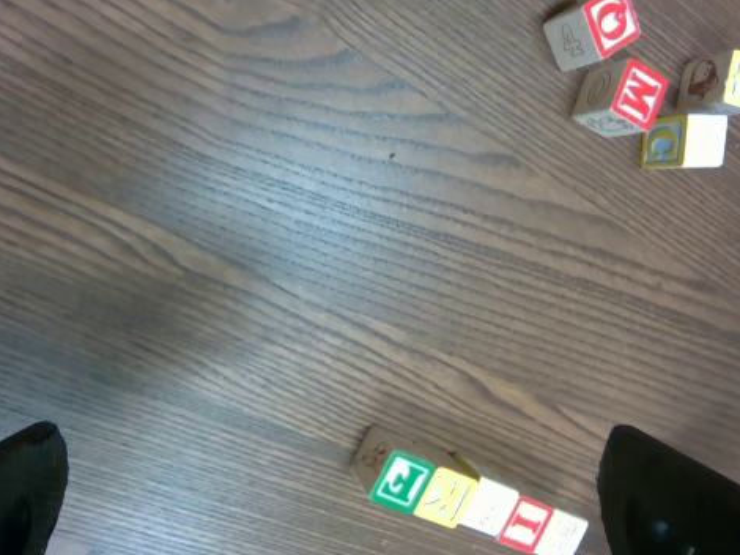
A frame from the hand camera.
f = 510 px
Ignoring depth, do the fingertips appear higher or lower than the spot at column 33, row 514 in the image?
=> Higher.
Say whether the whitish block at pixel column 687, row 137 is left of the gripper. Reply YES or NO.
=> NO.
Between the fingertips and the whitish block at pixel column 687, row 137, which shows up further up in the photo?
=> The whitish block at pixel column 687, row 137.
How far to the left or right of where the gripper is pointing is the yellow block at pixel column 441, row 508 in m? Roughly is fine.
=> Right by 0.06m.
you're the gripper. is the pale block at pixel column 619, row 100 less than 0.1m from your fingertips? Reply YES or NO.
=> NO.
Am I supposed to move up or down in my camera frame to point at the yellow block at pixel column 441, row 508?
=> Down.
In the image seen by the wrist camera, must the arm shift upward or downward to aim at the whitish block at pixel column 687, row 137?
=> Up.
